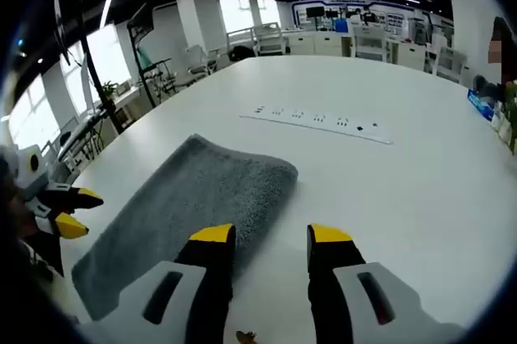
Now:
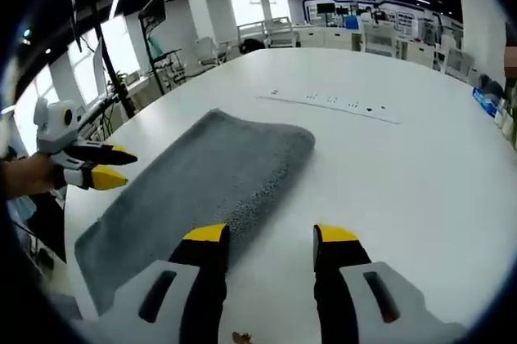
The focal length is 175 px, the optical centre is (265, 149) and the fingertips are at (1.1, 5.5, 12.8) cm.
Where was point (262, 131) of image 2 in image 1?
[242, 162]
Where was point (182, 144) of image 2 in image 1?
[161, 175]
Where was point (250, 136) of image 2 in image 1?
[230, 167]
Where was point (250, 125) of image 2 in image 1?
[230, 154]
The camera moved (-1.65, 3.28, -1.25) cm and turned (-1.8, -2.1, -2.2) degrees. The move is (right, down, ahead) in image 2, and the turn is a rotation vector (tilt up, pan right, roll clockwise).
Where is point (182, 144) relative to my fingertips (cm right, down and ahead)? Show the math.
Match in image 1: (161, 175)
Lens distortion: too large to triangulate
Estimated depth ≈ 23.6 cm
Right of the camera ≈ -12.4 cm
Down from the camera ≈ -0.8 cm
Offset = (right, down, depth) - fingertips = (-12.4, -0.8, 23.6) - (1.1, 5.5, 12.8) = (-13.5, -6.3, 10.8) cm
Would closing now pinch that exact spot? no
